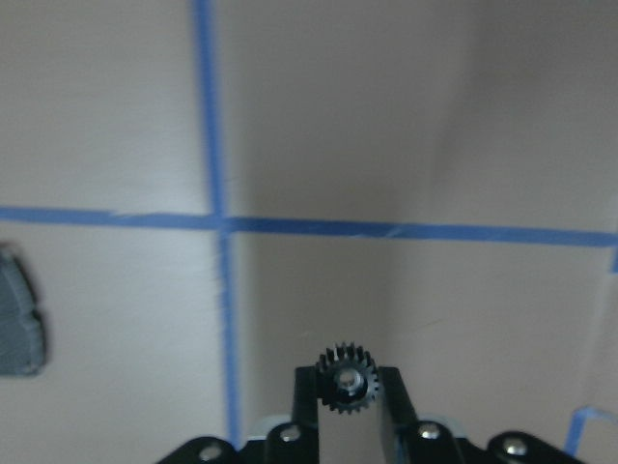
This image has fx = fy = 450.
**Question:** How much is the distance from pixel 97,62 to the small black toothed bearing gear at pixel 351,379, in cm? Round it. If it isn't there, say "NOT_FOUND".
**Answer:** 21 centimeters

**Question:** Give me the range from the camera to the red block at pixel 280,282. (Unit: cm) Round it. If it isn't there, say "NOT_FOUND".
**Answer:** NOT_FOUND

